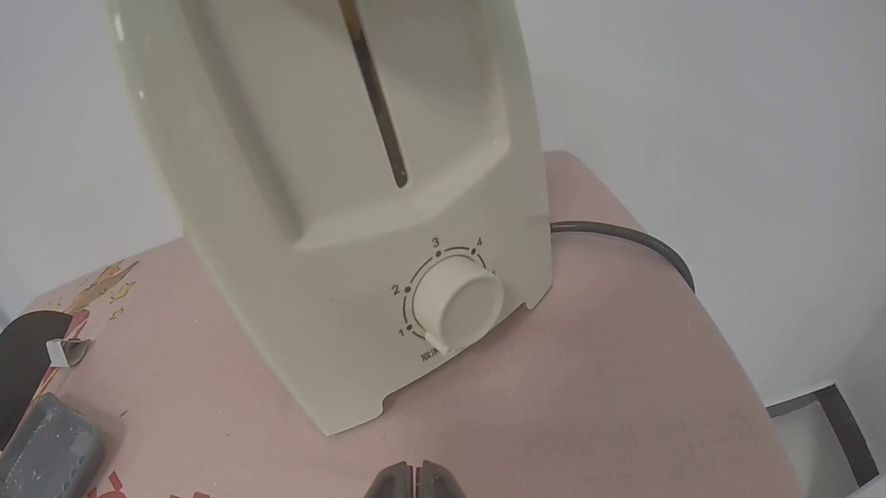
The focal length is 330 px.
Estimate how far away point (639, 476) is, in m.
0.09
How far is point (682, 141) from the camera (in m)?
0.28
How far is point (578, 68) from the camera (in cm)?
25.6
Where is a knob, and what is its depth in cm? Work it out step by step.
Pixel: (459, 298)
Edge pixels: (426, 332), (488, 271)
Size in the image = √((488 − 426)² + (332 − 271)²) = 87 px
Physical size ≈ 2.7 cm
Distance from the camera = focal length × physical size / size in the image = 330 × 2.7 / 87 = 10.2 cm
